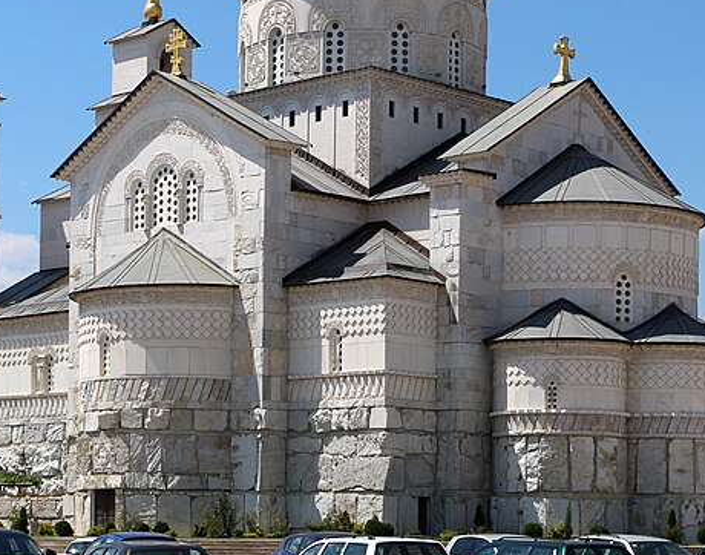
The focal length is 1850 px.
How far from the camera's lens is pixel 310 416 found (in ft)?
163

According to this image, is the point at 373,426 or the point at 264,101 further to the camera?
the point at 264,101

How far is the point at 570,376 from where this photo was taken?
159 ft

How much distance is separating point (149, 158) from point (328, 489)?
11679 millimetres

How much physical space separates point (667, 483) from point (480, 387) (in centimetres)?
552

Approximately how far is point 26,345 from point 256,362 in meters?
12.3

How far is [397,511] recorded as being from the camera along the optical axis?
4816 centimetres

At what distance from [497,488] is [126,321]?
10.9 m

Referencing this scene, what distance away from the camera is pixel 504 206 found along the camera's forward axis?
5081 cm

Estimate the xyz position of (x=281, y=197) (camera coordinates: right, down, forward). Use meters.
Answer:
(-1.96, -2.22, 51.00)

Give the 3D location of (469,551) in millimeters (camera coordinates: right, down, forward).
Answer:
(2137, 4983, 33929)

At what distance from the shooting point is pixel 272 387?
49.7 metres

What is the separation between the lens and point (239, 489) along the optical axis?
49496mm

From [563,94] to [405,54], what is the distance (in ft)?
19.4

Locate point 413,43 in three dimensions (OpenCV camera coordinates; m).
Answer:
(1.88, -7.25, 57.33)

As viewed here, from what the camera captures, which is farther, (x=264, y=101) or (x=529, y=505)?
(x=264, y=101)

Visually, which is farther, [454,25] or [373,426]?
[454,25]

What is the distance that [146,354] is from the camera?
4941 centimetres

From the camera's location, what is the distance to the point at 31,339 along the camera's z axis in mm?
59104

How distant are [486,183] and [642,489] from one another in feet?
30.2

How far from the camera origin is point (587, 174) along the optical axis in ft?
168
